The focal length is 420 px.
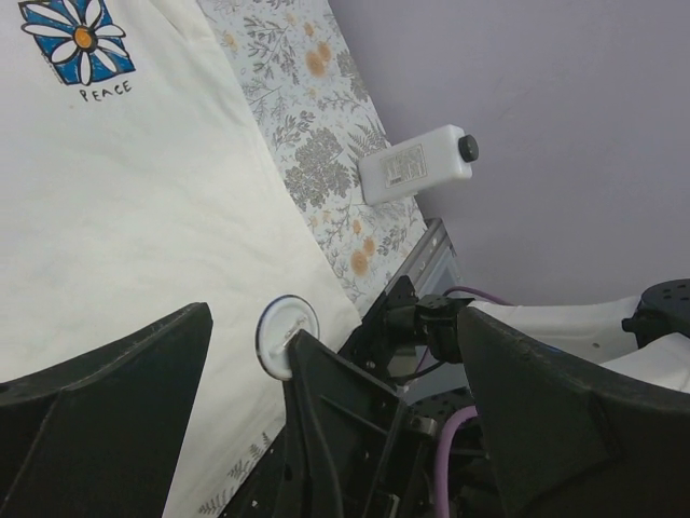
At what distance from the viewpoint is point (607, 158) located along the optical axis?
64.7cm

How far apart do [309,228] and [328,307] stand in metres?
0.11

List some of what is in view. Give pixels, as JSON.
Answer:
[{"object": "brooch", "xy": [288, 334]}]

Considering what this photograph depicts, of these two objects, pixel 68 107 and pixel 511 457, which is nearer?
pixel 511 457

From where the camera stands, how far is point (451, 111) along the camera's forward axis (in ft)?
2.35

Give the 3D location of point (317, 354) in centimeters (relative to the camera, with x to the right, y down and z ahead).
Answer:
(-1.0, 4.8, 22.4)

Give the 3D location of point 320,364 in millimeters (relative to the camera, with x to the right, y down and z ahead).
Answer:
(-8, 53, 224)

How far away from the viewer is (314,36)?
63.8cm

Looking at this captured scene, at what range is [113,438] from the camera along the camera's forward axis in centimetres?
8.6

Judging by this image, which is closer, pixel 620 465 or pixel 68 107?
pixel 620 465

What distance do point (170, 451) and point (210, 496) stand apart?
33.8 centimetres

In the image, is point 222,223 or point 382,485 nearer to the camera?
point 382,485

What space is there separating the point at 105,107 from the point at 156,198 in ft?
0.30

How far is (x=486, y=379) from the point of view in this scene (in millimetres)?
120

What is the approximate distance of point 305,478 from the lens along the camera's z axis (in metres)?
0.23

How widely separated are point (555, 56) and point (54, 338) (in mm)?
703

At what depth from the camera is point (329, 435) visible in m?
0.22

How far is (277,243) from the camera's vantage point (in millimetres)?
508
